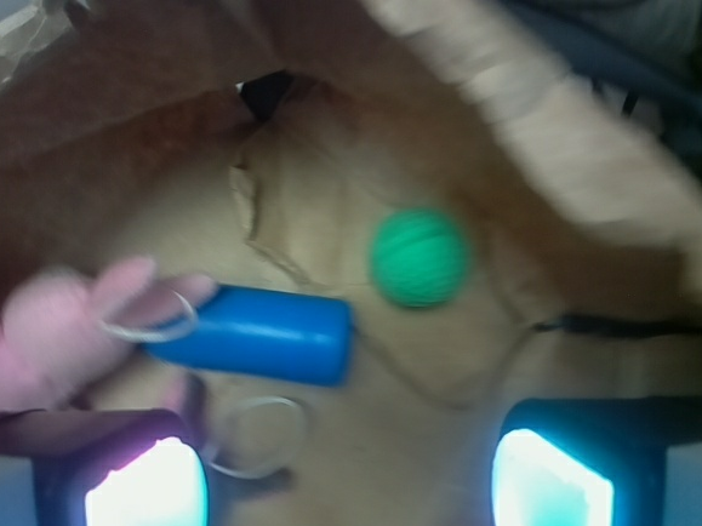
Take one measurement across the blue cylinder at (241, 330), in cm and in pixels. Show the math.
Physical span ~ 5.9 cm
Opposite edges: (173, 320), (351, 346)
Apparent span = sqrt((351 - 173)**2 + (346 - 320)**2) = 180 px
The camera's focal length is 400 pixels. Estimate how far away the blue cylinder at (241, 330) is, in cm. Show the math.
Distance = focal length * physical span / apparent span = 400 * 5.9 / 180 = 13.1 cm
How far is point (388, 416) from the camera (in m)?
0.167
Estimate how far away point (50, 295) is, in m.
0.112
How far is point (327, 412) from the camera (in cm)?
16.5
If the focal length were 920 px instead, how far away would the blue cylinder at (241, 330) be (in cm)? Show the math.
Distance = focal length * physical span / apparent span = 920 * 5.9 / 180 = 30.2 cm
